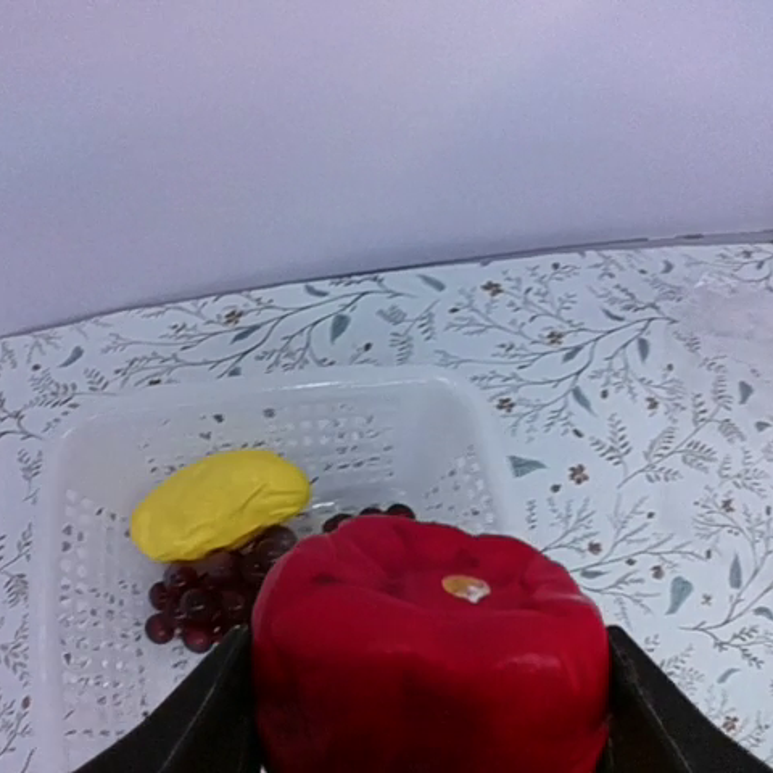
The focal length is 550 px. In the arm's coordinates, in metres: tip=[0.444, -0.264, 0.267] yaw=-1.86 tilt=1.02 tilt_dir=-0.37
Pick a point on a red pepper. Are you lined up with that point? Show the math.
Red pepper: pixel (422, 648)
Spot straight below the gripper: (425, 657)
Gap right in the image ≈ -0.004 m
Gap up in the image ≈ 0.000 m
Image right, in the arm's axes = (cos(yaw), sin(yaw)) = (cos(-1.86), sin(-1.86)) = (-0.285, -0.958)
Image up, in the arm's axes = (-sin(yaw), cos(yaw)) = (0.958, -0.285)
Move = gap right × image right + gap up × image up = -0.004 × (-0.285, -0.958) + 0.000 × (0.958, -0.285) = (0.001, 0.004) m
New position = tip + move = (0.444, -0.264) + (0.001, 0.004) = (0.445, -0.260) m
Length of the move = √(0.001² + 0.004²) = 0.004 m
Lined up (within 0.02 m)? 0.004 < 0.02, so yes
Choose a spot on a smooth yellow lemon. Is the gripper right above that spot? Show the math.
Smooth yellow lemon: pixel (219, 500)
Spot straight below the gripper: (425, 657)
Gap right in the image ≈ -0.095 m
Gap up in the image ≈ 0.095 m
Image right, in the arm's axes = (cos(yaw), sin(yaw)) = (cos(-1.86), sin(-1.86)) = (-0.285, -0.958)
Image up, in the arm's axes = (-sin(yaw), cos(yaw)) = (0.958, -0.285)
Move = gap right × image right + gap up × image up = -0.095 × (-0.285, -0.958) + 0.095 × (0.958, -0.285) = (0.118, 0.064) m
New position = tip + move = (0.444, -0.264) + (0.118, 0.064) = (0.562, -0.200) m
Length of the move = √(0.118² + 0.064²) = 0.134 m
Lined up (within 0.02 m)? 0.134 ≥ 0.02, so no
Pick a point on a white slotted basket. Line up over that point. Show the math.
White slotted basket: pixel (380, 435)
Spot straight below the gripper: (425, 657)
Gap right in the image ≈ -0.003 m
Gap up in the image ≈ 0.151 m
Image right, in the arm's axes = (cos(yaw), sin(yaw)) = (cos(-1.86), sin(-1.86)) = (-0.285, -0.958)
Image up, in the arm's axes = (-sin(yaw), cos(yaw)) = (0.958, -0.285)
Move = gap right × image right + gap up × image up = -0.003 × (-0.285, -0.958) + 0.151 × (0.958, -0.285) = (0.146, -0.040) m
New position = tip + move = (0.444, -0.264) + (0.146, -0.040) = (0.590, -0.304) m
Length of the move = √(0.146² + (-0.040)²) = 0.151 m
Lined up before the move (within 0.02 m)? 0.151 ≥ 0.02, so no
